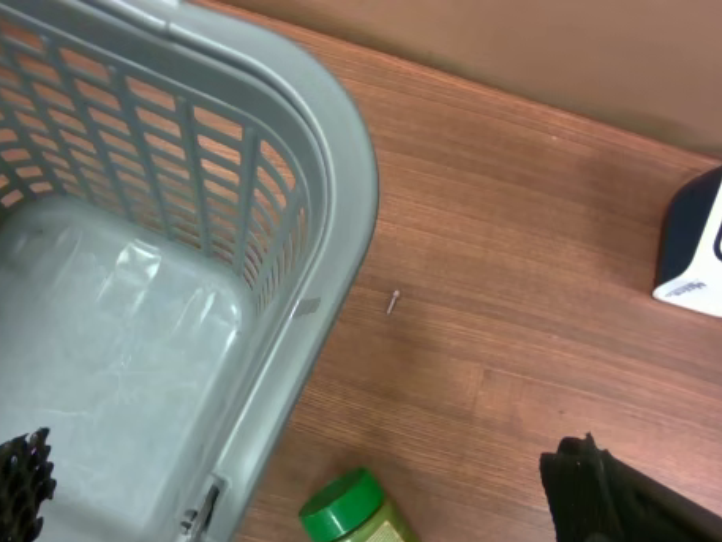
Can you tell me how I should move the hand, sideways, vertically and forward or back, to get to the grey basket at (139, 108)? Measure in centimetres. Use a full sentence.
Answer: Go 7.9 centimeters to the left, 3.9 centimeters up and 20.1 centimeters forward.
